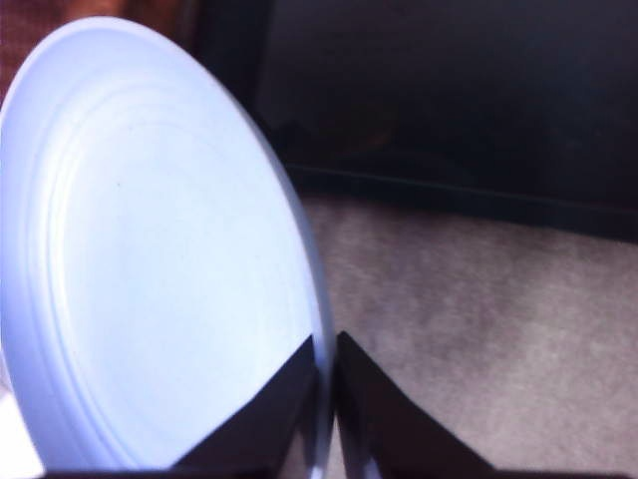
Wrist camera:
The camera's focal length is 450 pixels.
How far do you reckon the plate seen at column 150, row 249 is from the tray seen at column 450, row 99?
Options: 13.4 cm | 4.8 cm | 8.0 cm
13.4 cm
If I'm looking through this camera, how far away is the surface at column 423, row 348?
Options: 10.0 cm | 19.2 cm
19.2 cm
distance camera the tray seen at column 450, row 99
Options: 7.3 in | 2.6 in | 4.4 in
7.3 in
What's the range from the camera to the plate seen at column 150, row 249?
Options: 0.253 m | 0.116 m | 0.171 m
0.171 m
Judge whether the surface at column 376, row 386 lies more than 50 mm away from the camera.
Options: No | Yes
Yes
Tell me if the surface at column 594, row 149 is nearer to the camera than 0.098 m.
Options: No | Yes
No
